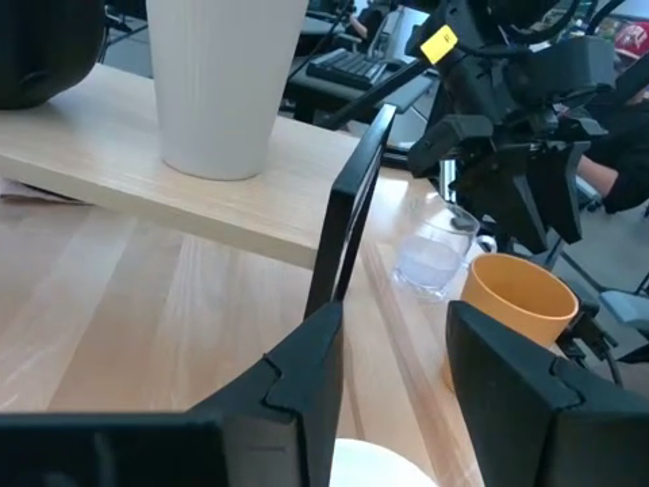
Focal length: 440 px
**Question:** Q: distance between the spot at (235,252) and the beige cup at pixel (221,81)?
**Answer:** 10.4 inches

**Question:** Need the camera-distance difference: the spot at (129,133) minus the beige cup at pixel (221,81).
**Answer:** 2.3 inches

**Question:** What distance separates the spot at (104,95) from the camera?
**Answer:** 12.5 inches

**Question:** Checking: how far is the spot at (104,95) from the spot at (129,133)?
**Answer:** 2.8 inches

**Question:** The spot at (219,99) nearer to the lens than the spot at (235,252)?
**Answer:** yes

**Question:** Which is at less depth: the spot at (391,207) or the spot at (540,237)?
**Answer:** the spot at (540,237)

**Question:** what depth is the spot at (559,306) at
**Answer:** 12.1 inches

